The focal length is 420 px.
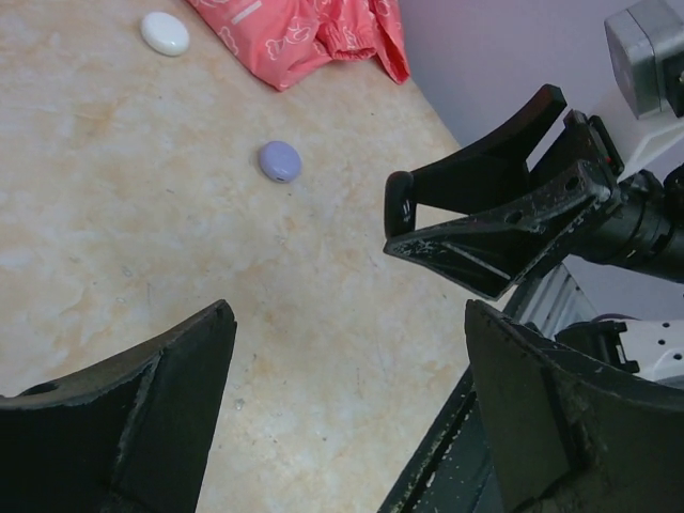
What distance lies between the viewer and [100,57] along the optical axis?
406 millimetres

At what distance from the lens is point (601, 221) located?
206mm

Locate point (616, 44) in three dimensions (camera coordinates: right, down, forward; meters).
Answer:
(0.124, -0.098, 0.190)

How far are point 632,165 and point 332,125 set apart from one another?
0.417m

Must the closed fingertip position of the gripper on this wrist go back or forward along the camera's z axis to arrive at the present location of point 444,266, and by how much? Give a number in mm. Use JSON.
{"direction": "forward", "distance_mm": 112}

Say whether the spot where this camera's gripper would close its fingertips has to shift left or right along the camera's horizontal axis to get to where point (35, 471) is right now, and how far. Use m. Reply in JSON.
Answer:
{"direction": "left", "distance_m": 0.045}

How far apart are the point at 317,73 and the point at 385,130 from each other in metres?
0.129

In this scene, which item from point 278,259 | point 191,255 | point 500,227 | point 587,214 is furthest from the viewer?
point 278,259

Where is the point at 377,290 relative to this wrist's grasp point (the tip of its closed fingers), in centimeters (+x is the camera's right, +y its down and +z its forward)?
(3.5, 2.0, 35.0)

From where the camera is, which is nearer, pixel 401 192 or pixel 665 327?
pixel 401 192

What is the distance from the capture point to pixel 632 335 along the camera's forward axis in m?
0.457

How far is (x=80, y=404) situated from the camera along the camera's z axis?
65 millimetres

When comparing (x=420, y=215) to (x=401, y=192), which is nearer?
(x=401, y=192)

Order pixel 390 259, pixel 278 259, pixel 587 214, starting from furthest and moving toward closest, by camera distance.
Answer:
pixel 390 259, pixel 278 259, pixel 587 214

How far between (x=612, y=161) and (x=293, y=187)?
1.107 feet

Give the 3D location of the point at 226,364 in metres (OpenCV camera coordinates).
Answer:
(-0.040, 0.036, 0.139)

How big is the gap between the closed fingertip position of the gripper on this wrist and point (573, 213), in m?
0.131

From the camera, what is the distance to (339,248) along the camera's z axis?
1.604ft

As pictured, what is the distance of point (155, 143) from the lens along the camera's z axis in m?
0.404

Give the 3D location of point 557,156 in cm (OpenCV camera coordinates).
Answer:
(12.2, -5.9, 24.1)

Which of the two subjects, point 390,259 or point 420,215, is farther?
point 420,215

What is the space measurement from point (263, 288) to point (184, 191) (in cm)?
12.0

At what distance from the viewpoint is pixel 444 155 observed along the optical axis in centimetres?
70.8

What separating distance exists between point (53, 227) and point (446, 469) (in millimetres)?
442

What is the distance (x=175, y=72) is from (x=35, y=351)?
0.314m

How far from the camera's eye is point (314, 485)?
36.5 cm

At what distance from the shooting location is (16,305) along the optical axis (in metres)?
0.293
